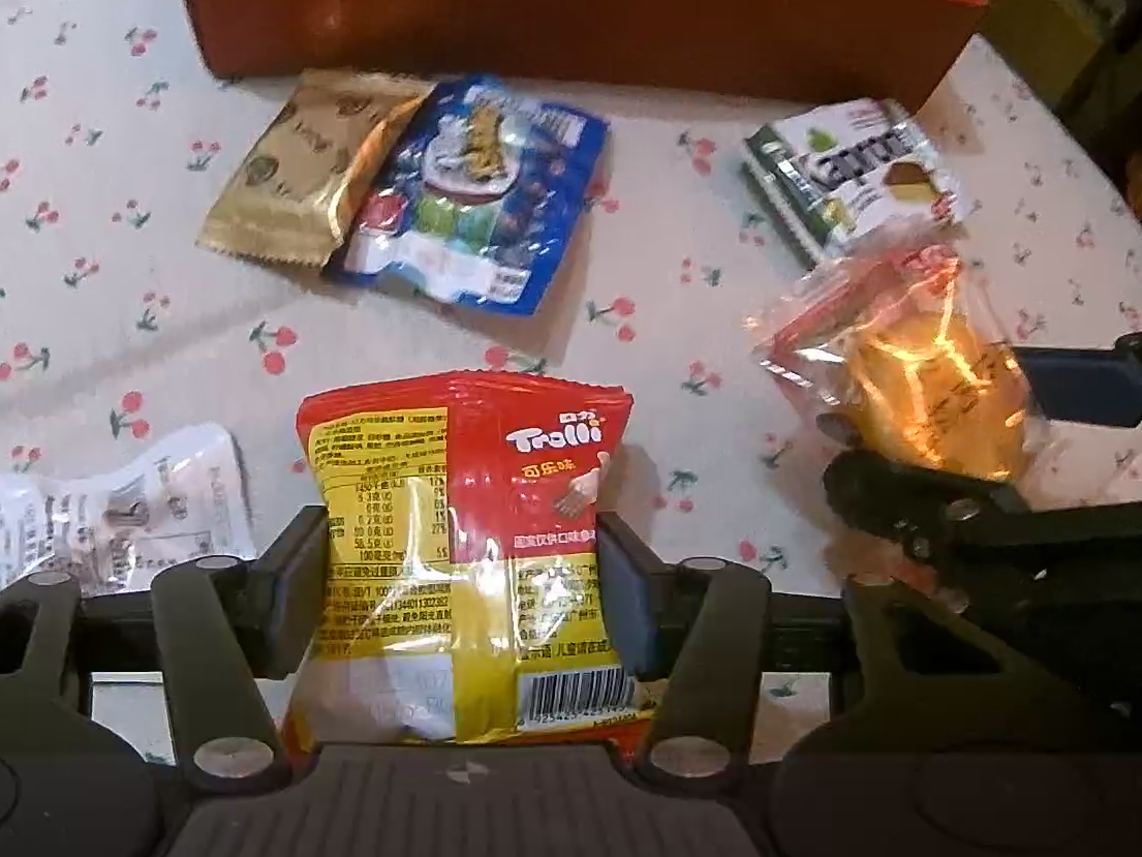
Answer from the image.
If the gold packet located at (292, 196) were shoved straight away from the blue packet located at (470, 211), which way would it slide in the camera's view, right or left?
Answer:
left
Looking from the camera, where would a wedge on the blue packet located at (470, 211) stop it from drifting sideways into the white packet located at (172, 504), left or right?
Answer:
left
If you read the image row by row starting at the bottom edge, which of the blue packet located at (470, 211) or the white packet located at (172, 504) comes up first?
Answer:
the white packet
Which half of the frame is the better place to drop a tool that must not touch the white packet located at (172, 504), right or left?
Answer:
right
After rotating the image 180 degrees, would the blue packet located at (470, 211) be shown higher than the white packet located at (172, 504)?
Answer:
no
